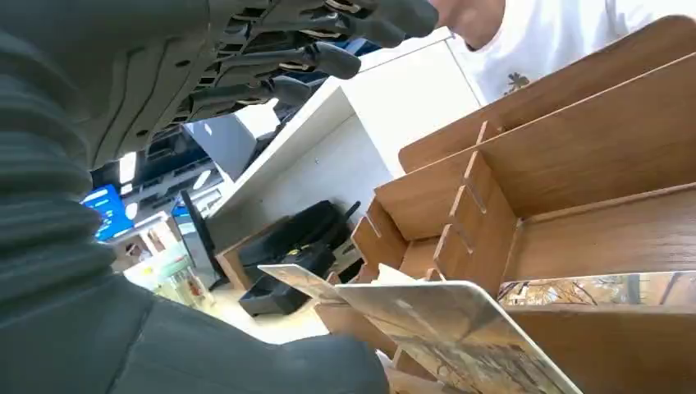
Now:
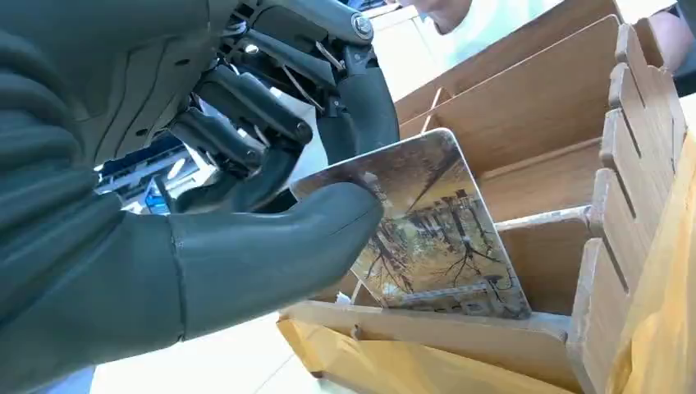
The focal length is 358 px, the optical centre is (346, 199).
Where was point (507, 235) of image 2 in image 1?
[591, 322]
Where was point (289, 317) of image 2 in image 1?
hidden
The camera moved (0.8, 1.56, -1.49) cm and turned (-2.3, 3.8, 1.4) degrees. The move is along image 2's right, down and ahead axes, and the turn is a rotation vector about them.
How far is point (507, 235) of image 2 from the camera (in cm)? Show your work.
Same point in image 1: (591, 322)
Lens distortion: small
With the camera's turn undone = (591, 322) rotated by (2.3, -3.8, -1.4) degrees = (557, 296)
Parallax in y = 296 - 235 = 61 px
Pixels from centre = 296 - 199 = 97 px
Depth = (focal length * move down - pixels from centre * move ahead) / parallax = (358 * 1.56 - 97 * (-1.49)) / 61 = (558.48 - (-144.53)) / 61 = 703.01 / 61 = 11.5 cm
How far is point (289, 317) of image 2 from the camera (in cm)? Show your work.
Same point in image 1: hidden, so can't triangulate
Estimated depth: about 21.2 cm
